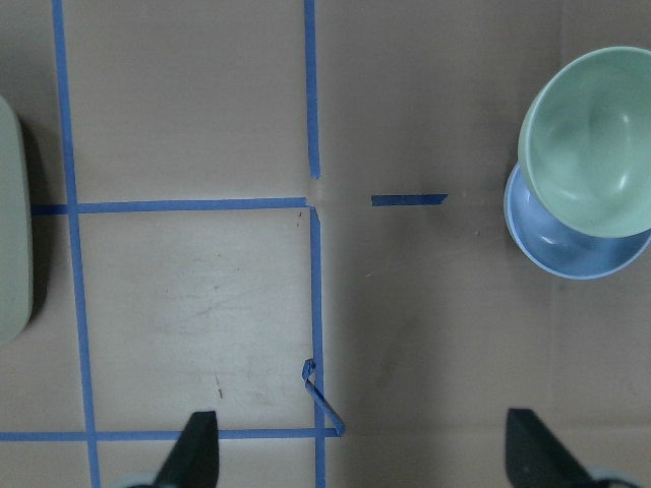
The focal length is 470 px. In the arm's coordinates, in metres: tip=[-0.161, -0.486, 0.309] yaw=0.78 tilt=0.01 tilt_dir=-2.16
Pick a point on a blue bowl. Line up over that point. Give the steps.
Blue bowl: pixel (573, 254)
Where the gripper would land: (345, 269)
Gap right in the image ~ 0.210 m
Gap up in the image ~ 0.017 m
Image right, in the arm's axes = (cos(yaw), sin(yaw)) = (cos(0.78), sin(0.78)) = (0.711, 0.703)
Image up, in the arm's axes = (-sin(yaw), cos(yaw)) = (-0.703, 0.711)
Move = gap right * image right + gap up * image up = 0.210 * (0.711, 0.703) + 0.017 * (-0.703, 0.711) = (0.137, 0.160) m
Goal = tip + move = (-0.161, -0.486) + (0.137, 0.160) = (-0.024, -0.326) m
Length of the move = sqrt(0.137**2 + 0.160**2) = 0.211 m
Lined up before the move (within 0.02 m)? 0.211 >= 0.02, so no
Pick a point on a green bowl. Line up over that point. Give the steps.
Green bowl: pixel (584, 144)
Where the gripper would land: (345, 269)
Gap right in the image ~ 0.201 m
Gap up in the image ~ 0.115 m
Image right, in the arm's axes = (cos(yaw), sin(yaw)) = (cos(0.78), sin(0.78)) = (0.711, 0.703)
Image up, in the arm's axes = (-sin(yaw), cos(yaw)) = (-0.703, 0.711)
Move = gap right * image right + gap up * image up = 0.201 * (0.711, 0.703) + 0.115 * (-0.703, 0.711) = (0.062, 0.223) m
Goal = tip + move = (-0.161, -0.486) + (0.062, 0.223) = (-0.099, -0.263) m
Length of the move = sqrt(0.062**2 + 0.223**2) = 0.231 m
Lined up before the move (within 0.02 m)? 0.231 >= 0.02, so no
